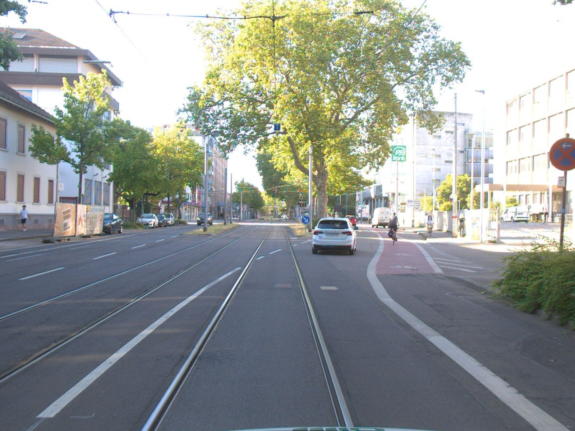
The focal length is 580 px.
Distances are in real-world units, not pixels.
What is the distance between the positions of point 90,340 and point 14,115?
36722 millimetres

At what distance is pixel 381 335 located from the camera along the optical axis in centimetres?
761

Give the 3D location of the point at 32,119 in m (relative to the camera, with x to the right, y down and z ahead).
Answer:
(-18.30, -6.61, 42.32)

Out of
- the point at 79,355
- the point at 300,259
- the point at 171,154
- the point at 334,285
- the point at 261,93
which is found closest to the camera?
the point at 79,355

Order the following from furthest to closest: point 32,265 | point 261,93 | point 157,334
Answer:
point 261,93, point 32,265, point 157,334

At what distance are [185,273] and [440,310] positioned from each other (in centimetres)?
766

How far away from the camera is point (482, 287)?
42.1 feet

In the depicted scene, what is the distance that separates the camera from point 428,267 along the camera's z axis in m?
18.3

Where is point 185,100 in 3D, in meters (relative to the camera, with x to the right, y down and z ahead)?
(-8.87, -9.62, 50.91)

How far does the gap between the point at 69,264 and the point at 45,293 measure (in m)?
6.68

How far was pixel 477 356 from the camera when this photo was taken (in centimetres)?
646

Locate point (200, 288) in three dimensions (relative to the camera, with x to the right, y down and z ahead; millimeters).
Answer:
(-1794, 1439, 12079)

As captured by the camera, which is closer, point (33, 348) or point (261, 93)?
point (33, 348)

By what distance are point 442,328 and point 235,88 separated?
4254 centimetres

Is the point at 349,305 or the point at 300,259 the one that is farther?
the point at 300,259

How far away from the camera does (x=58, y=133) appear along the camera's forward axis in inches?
1574

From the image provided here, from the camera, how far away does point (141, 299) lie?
10.5 metres

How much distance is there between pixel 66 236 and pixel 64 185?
57.9 ft

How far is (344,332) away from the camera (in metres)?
7.69

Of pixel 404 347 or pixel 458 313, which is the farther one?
pixel 458 313

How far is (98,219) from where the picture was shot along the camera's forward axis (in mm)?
38822

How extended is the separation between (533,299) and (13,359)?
26.4ft

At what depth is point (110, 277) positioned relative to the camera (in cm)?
1416
